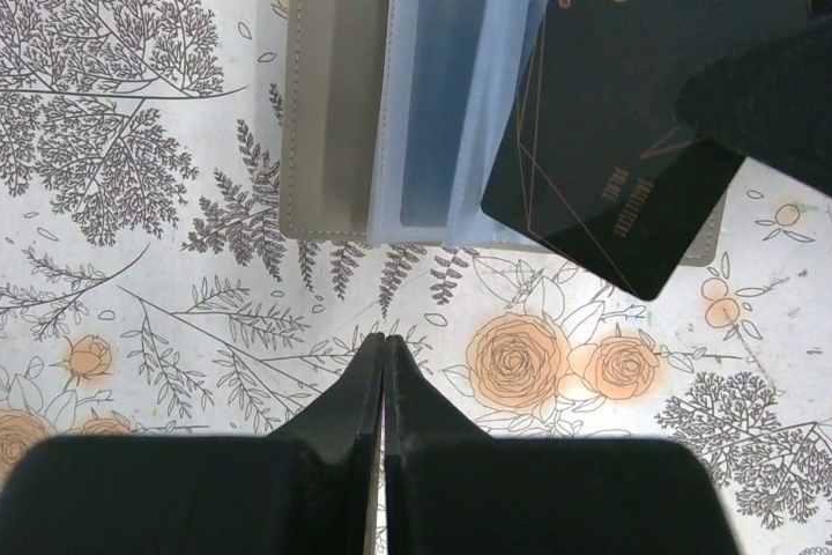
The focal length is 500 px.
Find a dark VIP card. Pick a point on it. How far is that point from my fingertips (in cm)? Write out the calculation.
Where the fingertips would meet: at (385, 345), depth ≈ 14.9 cm
Dark VIP card: at (609, 182), depth ≈ 11.8 cm
Forward = object depth − fingertip depth = 11.8 − 14.9 = -3.1 cm
Right of the fingertips ≈ 5.4 cm
Down from the fingertips ≈ -4.3 cm
Distance = √(forward² + right² + down²) = √((-3.1)² + 5.4² + (-4.3)²) = 7.6 cm
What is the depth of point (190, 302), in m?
0.20
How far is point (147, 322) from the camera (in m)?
0.20
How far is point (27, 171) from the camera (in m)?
0.19
